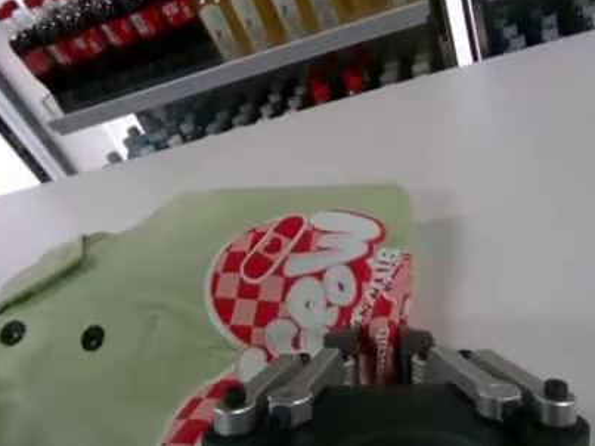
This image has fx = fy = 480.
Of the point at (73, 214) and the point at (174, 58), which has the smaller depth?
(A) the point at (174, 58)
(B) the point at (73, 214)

B

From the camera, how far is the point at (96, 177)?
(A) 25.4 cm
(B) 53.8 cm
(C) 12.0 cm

B

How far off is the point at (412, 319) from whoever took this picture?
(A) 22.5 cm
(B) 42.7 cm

A

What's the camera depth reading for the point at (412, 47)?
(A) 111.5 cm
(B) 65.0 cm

A

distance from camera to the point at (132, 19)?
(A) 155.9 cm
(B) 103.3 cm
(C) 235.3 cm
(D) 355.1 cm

B

